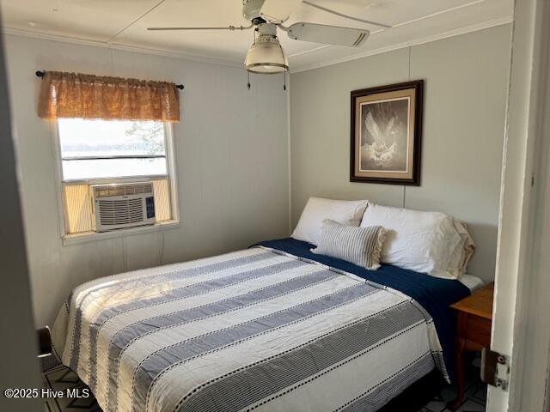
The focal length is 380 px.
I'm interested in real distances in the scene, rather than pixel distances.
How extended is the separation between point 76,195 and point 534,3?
2960 mm

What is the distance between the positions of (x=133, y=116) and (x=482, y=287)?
9.37 ft

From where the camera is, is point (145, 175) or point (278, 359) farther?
point (145, 175)

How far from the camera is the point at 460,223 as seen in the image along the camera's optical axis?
270 centimetres

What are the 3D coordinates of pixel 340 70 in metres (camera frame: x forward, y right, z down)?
(3.48, 0.61, -1.25)

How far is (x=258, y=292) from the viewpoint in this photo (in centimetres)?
236

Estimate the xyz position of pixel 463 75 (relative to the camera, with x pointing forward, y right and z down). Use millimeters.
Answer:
(2672, 1340, -925)

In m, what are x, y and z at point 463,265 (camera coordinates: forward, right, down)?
(2.66, 1.33, 0.42)

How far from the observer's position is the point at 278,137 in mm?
3975

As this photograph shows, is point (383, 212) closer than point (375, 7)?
No

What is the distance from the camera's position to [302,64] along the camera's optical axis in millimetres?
3693

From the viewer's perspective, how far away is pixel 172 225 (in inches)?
129

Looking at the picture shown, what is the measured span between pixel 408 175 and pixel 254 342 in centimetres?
195

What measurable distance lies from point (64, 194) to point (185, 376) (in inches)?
75.4

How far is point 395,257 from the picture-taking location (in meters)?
2.74

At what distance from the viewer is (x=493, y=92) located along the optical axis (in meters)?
2.53

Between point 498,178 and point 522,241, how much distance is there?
205 centimetres

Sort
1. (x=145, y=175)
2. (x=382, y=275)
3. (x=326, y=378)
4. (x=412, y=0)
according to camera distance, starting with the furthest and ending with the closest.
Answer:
(x=145, y=175), (x=382, y=275), (x=412, y=0), (x=326, y=378)

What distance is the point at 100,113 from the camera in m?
2.83

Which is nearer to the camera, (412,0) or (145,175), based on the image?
(412,0)

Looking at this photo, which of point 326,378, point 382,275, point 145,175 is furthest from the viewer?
point 145,175

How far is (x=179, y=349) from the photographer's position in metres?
1.71

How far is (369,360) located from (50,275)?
2305mm
